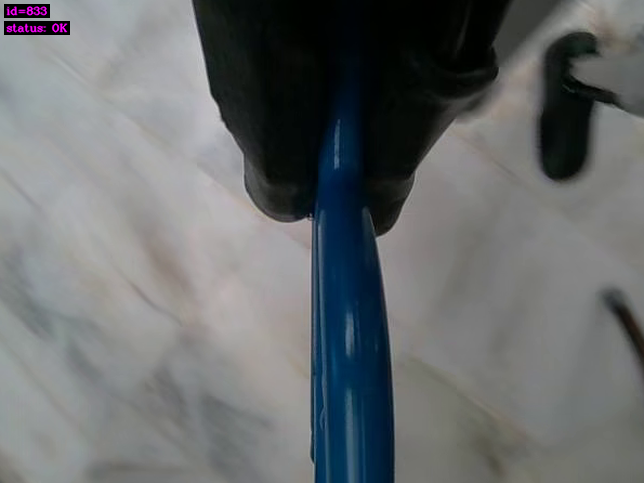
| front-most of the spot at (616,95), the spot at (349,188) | The spot at (349,188) |
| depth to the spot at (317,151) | 2.7 inches |
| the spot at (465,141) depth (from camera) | 20.4 inches |
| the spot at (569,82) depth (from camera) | 19.1 inches |
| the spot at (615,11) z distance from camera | 18.8 inches |
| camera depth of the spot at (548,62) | 19.2 inches |
